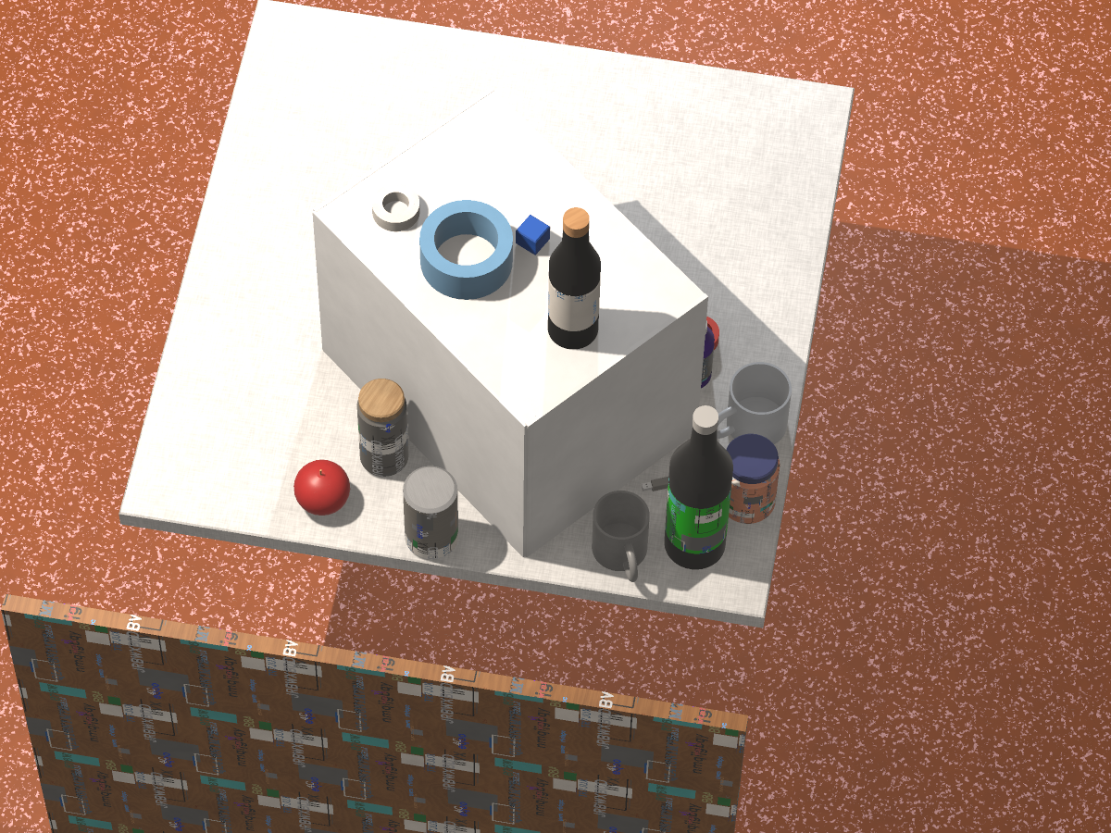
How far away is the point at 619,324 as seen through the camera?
15.283 feet

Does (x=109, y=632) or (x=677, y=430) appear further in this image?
(x=677, y=430)

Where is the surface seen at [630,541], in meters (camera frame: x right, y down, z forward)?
(0.092, 0.152, 4.783)

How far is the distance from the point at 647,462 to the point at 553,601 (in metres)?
0.742

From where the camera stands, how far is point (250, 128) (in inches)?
203.92

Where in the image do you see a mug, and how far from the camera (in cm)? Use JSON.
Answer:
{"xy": [620, 532], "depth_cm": 486.6}

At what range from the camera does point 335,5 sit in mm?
6151

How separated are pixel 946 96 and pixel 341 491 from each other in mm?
1618

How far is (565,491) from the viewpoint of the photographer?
15.719ft

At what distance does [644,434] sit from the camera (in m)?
4.838

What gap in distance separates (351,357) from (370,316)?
0.157m

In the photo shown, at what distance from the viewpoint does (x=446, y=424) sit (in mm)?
4792

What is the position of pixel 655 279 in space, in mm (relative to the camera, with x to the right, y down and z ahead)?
(120, -164, 4692)

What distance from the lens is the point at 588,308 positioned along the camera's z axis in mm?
4572

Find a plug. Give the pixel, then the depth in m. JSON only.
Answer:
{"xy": [655, 484], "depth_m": 4.891}

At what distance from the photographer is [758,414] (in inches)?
191.53

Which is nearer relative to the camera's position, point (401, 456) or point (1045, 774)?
point (401, 456)

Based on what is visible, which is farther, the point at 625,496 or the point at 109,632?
the point at 625,496

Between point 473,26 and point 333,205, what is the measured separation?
1.443 meters
